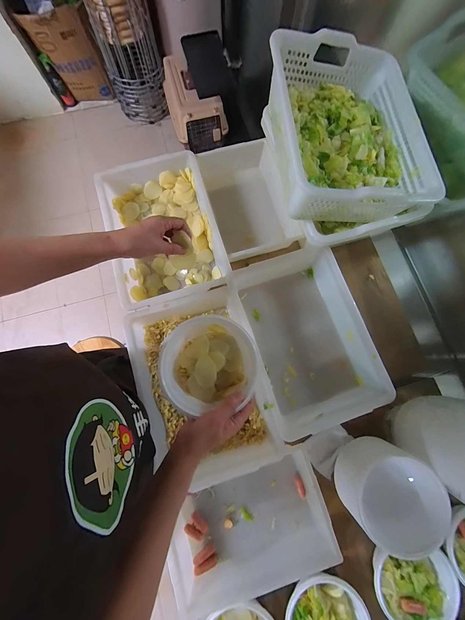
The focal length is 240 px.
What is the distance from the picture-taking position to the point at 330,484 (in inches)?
22.41

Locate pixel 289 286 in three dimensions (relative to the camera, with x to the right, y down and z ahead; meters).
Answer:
(0.159, -0.066, 0.659)

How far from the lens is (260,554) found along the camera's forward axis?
20.70 inches

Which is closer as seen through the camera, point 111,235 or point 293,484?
point 111,235

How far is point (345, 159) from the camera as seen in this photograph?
0.51 meters

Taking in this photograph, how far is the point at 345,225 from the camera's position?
619 millimetres

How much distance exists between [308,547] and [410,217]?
0.79 meters

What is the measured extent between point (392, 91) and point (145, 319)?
84.1 centimetres

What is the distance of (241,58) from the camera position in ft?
4.36

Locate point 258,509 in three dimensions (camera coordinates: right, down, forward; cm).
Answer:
(6.2, 47.0, 56.0)

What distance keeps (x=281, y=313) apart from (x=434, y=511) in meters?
0.48

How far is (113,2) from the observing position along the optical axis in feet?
5.15

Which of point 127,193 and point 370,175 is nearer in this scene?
point 370,175

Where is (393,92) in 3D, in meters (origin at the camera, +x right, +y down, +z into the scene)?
(0.403, -0.545, 0.593)

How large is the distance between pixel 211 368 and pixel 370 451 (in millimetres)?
389

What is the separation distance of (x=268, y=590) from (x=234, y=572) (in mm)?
80

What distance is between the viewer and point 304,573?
479 mm

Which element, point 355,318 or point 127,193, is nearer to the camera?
point 355,318

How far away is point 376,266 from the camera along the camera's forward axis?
2.257 ft

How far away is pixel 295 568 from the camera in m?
0.49

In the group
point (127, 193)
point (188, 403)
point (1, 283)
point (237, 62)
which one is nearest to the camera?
point (1, 283)

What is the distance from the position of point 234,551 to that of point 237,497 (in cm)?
10.7

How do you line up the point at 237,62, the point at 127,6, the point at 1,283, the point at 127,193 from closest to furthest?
the point at 1,283
the point at 127,193
the point at 237,62
the point at 127,6
